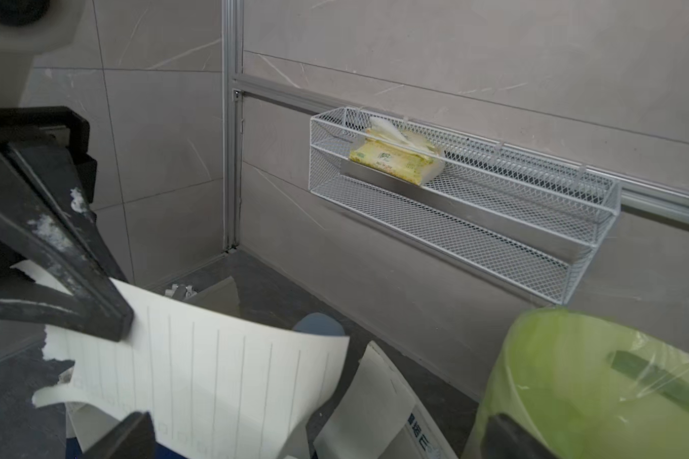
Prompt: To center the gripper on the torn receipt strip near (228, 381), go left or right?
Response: left

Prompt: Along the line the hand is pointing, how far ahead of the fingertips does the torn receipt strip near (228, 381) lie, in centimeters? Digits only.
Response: 2.3

